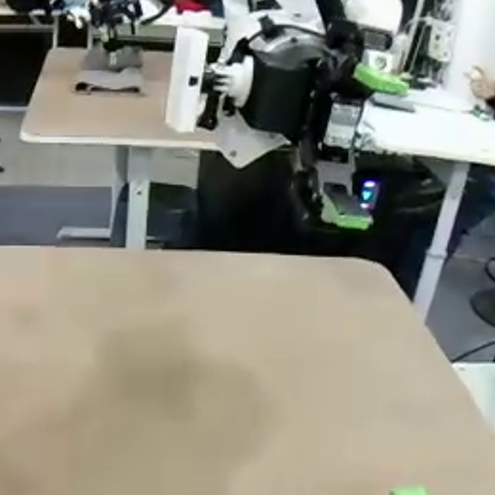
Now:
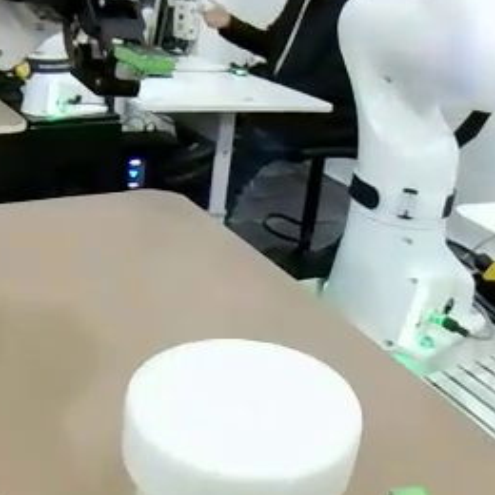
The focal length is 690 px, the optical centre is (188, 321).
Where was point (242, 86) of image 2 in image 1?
[481, 134]
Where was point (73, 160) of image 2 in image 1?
hidden
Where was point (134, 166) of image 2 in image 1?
[368, 188]
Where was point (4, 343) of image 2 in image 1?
[197, 397]
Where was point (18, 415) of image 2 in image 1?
[192, 467]
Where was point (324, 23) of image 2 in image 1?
out of view
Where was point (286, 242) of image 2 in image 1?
out of view
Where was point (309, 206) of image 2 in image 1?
out of view
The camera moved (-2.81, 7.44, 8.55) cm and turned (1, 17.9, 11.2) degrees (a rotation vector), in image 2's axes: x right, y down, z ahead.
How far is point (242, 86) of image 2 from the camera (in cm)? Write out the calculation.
Same point in image 1: (481, 134)
Lens distortion: too large to triangulate
Depth ~ 201.4 cm
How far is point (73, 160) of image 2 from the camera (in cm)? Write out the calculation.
Same point in image 1: hidden, so can't triangulate
Depth ~ 221.1 cm
